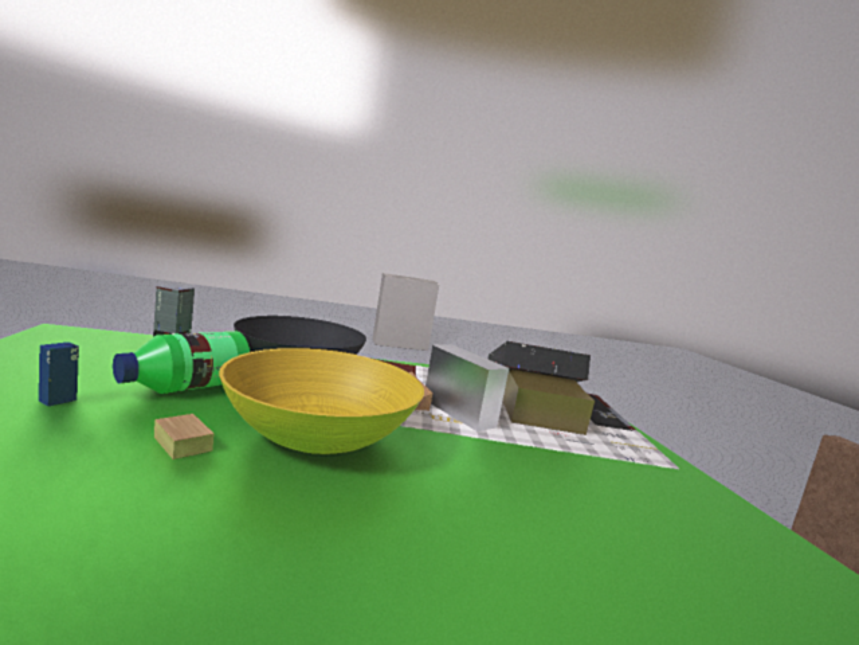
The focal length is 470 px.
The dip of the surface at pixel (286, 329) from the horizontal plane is 58°.
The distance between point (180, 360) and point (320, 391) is 14 cm.
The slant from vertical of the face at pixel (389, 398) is 37°.
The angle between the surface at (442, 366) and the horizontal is 90°.
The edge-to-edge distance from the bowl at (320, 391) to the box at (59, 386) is 13 cm.
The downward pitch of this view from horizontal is 10°.
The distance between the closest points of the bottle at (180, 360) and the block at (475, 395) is 21 cm.
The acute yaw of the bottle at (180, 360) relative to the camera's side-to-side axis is 52°.
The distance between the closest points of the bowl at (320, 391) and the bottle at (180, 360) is 5 cm.
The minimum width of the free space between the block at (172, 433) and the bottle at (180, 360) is 7 cm.
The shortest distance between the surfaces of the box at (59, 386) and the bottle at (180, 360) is 3 cm.
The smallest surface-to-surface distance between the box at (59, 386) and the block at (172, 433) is 11 cm.
